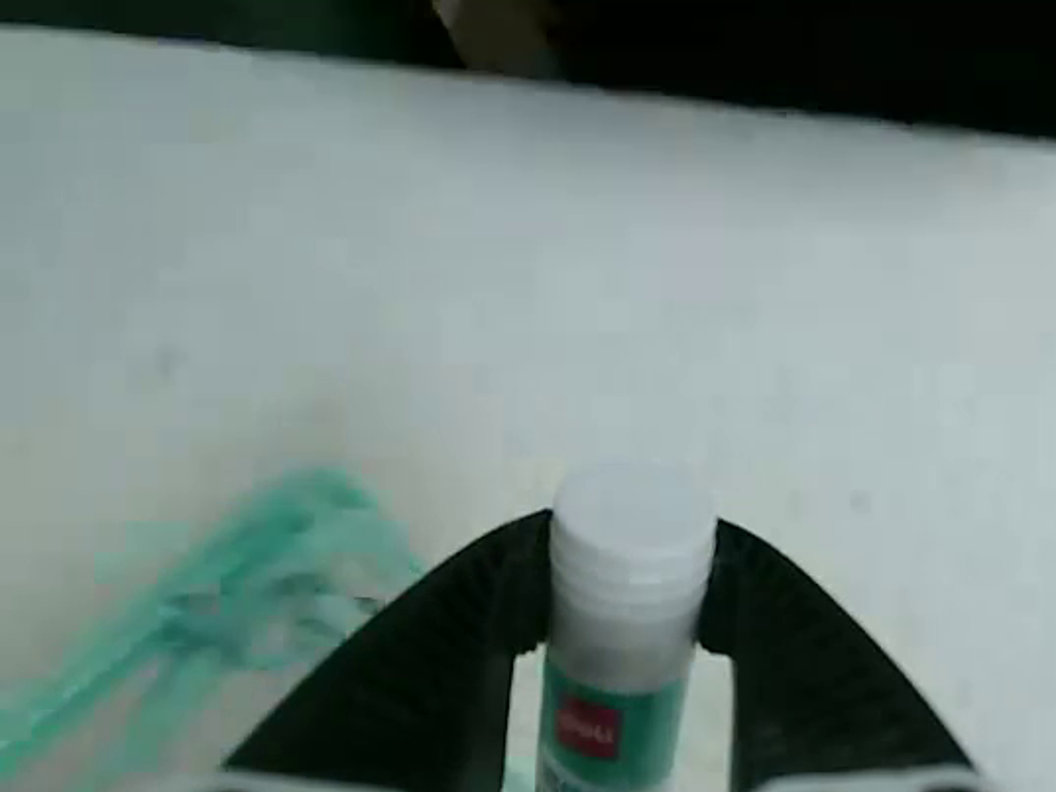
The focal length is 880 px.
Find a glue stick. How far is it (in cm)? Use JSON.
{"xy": [632, 527], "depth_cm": 12.3}
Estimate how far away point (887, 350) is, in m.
0.415
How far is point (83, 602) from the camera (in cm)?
39.8
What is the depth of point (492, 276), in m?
0.454
